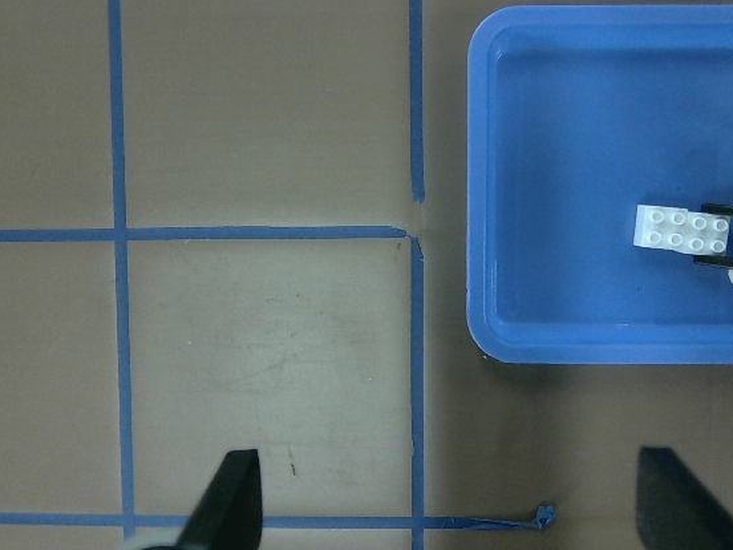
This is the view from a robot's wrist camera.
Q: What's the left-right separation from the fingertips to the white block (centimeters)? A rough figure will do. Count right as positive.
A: +19
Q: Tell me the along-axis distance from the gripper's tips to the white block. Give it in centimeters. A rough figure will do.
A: 31
